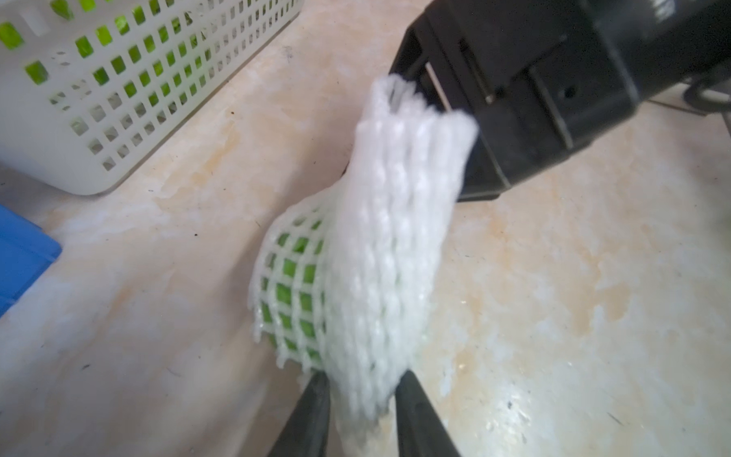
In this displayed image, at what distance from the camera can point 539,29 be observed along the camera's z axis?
0.204 ft

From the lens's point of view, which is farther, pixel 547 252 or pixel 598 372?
pixel 547 252

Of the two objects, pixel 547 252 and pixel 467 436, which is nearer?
pixel 467 436

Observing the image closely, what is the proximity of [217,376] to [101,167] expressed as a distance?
12.7cm

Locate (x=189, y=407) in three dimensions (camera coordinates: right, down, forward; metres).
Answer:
(-0.078, 0.074, 0.119)

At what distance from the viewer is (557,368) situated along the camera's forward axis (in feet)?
0.458

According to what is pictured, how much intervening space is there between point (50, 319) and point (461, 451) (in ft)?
0.666

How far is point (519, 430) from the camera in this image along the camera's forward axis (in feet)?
0.409

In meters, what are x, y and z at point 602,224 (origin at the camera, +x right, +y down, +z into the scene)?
(0.160, -0.003, 0.188)

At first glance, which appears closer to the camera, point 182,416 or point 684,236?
point 182,416

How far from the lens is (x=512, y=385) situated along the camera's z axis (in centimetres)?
13.4

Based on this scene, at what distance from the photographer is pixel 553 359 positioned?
14.2 cm

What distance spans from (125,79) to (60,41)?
34mm

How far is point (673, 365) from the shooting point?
145mm

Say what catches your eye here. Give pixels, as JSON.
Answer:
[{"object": "white foam net", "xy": [389, 251]}, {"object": "custard apple", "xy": [291, 286]}]

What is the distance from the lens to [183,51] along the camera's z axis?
0.561 ft

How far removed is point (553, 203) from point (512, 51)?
0.162 meters

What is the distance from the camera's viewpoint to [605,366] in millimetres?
142
